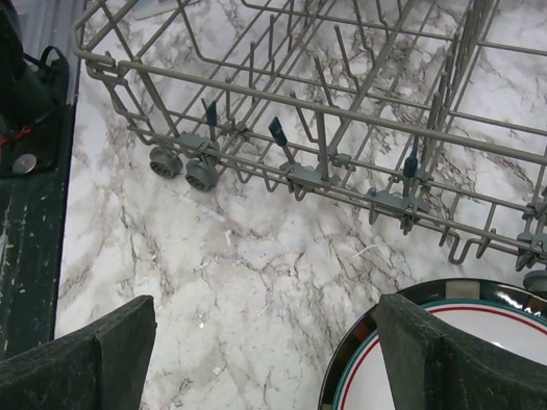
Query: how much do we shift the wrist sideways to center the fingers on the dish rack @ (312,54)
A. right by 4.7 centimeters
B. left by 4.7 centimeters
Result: A
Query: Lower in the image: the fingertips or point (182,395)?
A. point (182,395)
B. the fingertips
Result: A
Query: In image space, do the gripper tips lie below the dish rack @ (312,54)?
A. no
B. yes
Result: B
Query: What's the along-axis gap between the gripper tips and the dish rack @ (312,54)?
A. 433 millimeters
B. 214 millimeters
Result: A
